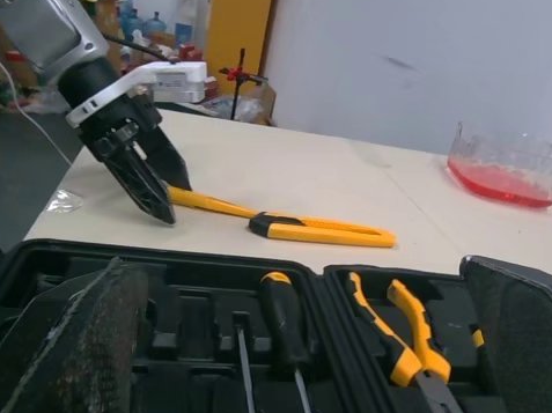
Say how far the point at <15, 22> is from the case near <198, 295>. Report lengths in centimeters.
23.5
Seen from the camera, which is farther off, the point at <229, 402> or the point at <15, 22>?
point at <15, 22>
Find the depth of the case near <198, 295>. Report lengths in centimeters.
27.8
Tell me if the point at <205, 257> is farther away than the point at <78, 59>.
no
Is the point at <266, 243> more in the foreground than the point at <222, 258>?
no
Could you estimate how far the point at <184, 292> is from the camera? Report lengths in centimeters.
27.7
